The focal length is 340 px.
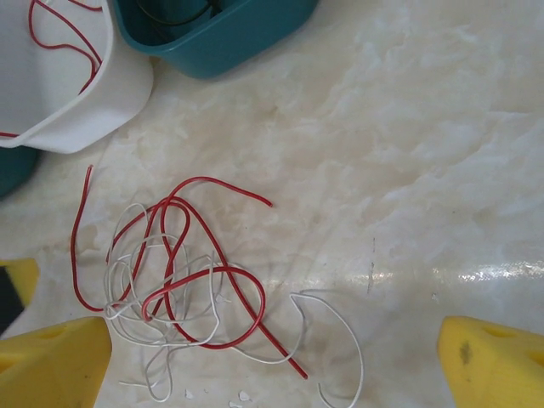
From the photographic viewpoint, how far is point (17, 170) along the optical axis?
343 millimetres

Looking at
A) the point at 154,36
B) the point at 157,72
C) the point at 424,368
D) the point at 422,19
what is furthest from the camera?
the point at 157,72

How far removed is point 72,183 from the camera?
34.2cm

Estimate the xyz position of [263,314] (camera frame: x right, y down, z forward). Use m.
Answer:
(-0.006, 0.075, 0.235)

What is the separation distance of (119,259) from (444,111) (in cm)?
29.0

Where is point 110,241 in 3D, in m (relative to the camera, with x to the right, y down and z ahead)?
(-0.151, 0.032, 0.312)

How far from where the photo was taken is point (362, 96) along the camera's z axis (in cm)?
24.5

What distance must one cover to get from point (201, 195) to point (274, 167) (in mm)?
68

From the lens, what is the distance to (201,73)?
0.276 metres

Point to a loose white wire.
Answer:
(357, 338)

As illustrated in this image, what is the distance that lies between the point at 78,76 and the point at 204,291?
0.278 metres

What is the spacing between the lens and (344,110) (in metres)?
0.248

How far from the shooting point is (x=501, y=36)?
0.217m

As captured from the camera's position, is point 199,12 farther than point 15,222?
No

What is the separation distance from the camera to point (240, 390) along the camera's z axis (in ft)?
0.800

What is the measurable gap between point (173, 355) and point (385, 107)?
0.824 ft

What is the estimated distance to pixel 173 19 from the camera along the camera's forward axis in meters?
0.313

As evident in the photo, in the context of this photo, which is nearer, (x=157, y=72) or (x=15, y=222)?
(x=157, y=72)
